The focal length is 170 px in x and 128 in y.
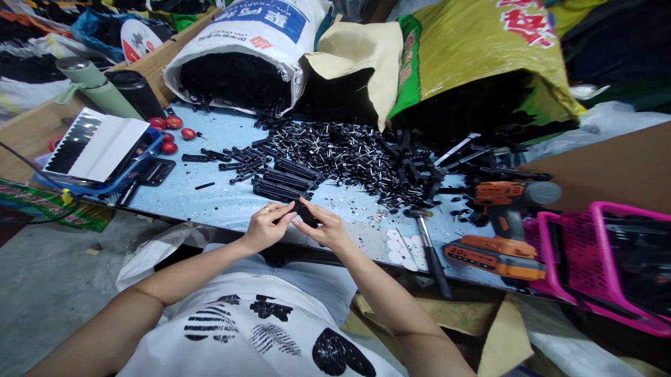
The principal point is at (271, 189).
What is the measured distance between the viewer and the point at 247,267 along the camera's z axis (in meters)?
0.40

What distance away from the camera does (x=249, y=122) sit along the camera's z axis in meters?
0.60

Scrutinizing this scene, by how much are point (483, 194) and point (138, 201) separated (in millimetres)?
819

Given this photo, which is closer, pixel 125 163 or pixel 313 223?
pixel 313 223

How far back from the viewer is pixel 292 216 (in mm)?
295

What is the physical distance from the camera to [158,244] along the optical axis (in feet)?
1.94

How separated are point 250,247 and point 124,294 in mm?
216

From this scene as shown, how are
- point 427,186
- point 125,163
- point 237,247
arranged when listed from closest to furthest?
point 237,247, point 125,163, point 427,186

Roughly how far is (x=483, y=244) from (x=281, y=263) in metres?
0.50

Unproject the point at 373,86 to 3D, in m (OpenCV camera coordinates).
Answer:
(0.276, -0.368, 0.449)

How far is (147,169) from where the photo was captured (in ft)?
1.48

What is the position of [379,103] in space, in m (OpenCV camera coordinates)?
(0.322, -0.337, 0.492)

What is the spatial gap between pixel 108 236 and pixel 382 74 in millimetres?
1593

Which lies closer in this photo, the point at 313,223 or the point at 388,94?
the point at 313,223

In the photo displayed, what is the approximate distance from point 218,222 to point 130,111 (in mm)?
472

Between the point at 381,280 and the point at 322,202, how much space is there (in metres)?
0.24

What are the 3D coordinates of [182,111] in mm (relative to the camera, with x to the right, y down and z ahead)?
(-321, -371, 600)

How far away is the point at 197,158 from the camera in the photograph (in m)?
0.49

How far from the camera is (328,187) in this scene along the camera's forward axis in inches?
19.04

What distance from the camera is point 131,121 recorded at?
0.39 metres

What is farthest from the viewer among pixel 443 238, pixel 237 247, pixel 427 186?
pixel 427 186

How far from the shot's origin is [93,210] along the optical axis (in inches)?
34.43

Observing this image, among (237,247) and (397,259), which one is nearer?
(237,247)
